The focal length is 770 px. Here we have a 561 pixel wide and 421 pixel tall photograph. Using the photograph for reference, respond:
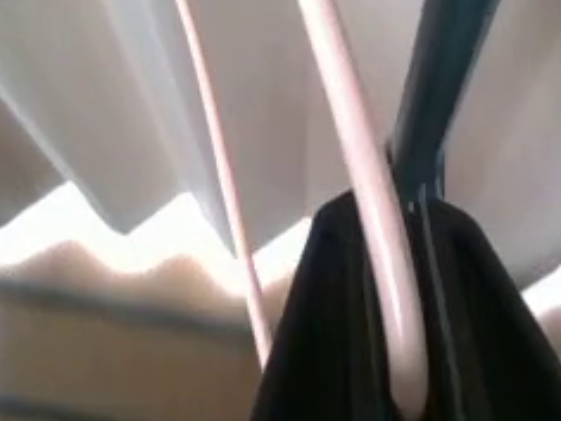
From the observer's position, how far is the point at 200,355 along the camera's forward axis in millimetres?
1047

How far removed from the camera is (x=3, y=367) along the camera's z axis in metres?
1.050

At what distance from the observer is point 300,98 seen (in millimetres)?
723

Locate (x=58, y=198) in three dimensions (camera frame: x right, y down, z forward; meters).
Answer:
(-0.309, -0.015, 1.115)

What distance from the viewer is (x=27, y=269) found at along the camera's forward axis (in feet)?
3.576

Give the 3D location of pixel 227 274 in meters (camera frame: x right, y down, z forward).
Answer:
(-0.073, 0.091, 1.085)

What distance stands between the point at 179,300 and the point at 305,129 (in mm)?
393

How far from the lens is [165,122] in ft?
2.674

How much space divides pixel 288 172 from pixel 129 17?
29.6 centimetres

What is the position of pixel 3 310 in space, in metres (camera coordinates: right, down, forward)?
(-0.373, 0.137, 1.073)

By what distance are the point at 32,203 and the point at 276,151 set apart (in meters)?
0.434

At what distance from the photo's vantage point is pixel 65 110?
0.758 m

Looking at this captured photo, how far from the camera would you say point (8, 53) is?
2.188 ft

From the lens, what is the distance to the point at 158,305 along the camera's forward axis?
1.069 meters

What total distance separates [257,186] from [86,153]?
0.636 feet

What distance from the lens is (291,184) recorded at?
0.898 m
